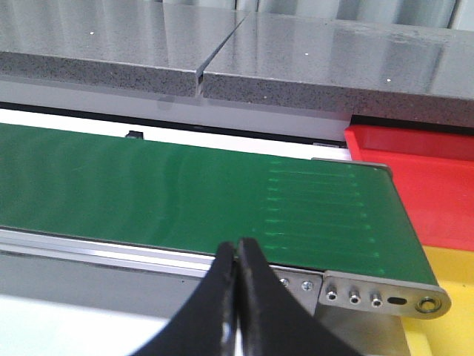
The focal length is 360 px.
Is the yellow plastic tray @ (446, 335) less than 50 cm from where the fingers end?
yes

